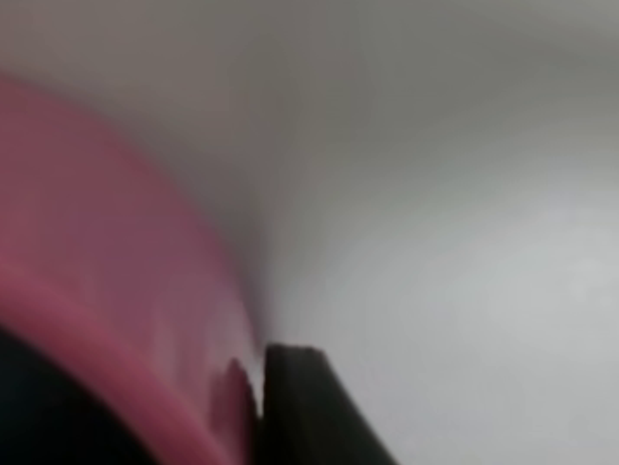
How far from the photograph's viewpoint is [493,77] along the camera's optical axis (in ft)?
0.437

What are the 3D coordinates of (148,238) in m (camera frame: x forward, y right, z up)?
(0.137, -0.021, -0.001)

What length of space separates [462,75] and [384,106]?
0.034 feet

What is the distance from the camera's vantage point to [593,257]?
14.4cm

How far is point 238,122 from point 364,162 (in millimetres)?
17

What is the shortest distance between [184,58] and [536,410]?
0.226 feet

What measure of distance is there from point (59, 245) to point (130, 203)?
11 millimetres

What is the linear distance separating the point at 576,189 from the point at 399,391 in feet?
0.118

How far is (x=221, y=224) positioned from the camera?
13.9cm

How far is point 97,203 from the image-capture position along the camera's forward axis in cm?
13.5

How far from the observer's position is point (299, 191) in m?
0.138

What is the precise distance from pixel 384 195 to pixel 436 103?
0.045 feet

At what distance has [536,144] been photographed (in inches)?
5.43

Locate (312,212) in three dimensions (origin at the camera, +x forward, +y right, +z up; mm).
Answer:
(139, 0, 3)

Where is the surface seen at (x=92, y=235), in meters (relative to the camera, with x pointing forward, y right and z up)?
(0.134, -0.028, 0.000)

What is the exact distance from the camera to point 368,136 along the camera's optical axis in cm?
13.5

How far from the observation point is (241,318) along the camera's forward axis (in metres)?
0.142

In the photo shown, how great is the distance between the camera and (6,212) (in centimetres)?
13.2
